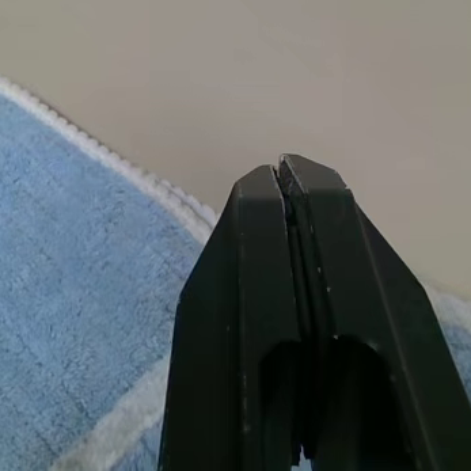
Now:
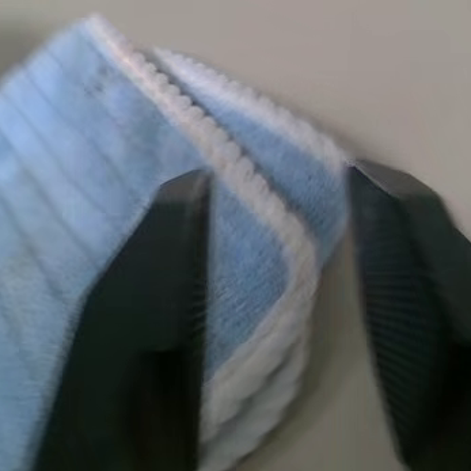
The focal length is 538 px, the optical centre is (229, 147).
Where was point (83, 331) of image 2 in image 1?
on the gripper
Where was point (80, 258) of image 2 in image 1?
[65, 323]
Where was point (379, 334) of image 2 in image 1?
on the gripper
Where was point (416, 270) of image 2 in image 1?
on the gripper
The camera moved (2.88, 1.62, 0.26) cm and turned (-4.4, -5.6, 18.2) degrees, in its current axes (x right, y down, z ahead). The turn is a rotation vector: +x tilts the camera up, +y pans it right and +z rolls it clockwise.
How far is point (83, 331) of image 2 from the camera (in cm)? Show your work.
Match in image 1: it moves with the camera, so can't triangulate
Depth by eye ≈ 6.2 cm
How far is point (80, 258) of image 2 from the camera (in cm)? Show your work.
Match in image 1: (65, 323)
Lens distortion: small
Corrected for the turn = (65, 323) rotated by (4.4, 5.6, -18.2) degrees = (177, 308)
Disparity in x = 177 - 80 = 97 px
Pixels from centre = 177 - 229 = -52 px
Depth = (focal length * move right - pixels from centre * move ahead) / disparity = (538 * 2.88 - (-52) * 0.26) / 97 = (1549.44 - (-13.52)) / 97 = 1562.96 / 97 = 16.1 cm
